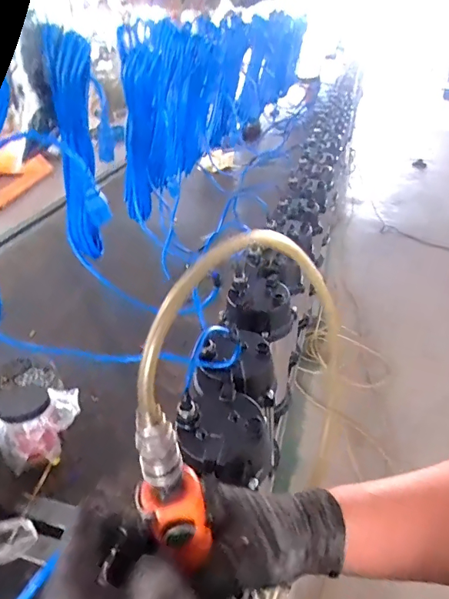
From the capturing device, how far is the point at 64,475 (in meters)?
0.80

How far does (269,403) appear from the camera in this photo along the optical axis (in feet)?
2.09

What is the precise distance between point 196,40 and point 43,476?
1.01 metres

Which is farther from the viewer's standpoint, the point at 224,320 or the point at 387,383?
the point at 387,383

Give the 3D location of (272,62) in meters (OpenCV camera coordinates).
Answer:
(0.197, -0.970, 1.801)

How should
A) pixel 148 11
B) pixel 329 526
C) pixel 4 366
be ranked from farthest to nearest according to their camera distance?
pixel 148 11 → pixel 4 366 → pixel 329 526

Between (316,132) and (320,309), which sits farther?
(320,309)

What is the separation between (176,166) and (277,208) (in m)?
0.32

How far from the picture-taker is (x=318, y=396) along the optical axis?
2085 millimetres

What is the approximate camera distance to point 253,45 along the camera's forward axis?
1530mm

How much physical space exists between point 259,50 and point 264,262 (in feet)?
3.56

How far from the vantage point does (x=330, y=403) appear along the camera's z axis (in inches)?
82.35

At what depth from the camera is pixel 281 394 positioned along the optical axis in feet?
3.03

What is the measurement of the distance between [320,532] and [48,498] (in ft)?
1.87

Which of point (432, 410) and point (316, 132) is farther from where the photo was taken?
point (432, 410)

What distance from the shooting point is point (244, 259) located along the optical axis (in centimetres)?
88.0

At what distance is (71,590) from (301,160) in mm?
1343

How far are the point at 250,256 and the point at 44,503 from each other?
0.57 meters

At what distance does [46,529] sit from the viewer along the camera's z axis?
2.267 feet

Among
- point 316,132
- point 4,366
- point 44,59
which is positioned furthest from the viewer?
point 316,132

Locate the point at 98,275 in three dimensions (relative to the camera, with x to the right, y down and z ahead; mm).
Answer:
(-222, -43, 775)

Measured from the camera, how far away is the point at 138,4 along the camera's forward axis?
1149 millimetres

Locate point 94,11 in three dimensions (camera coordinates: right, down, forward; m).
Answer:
(-0.364, -0.805, 1.228)
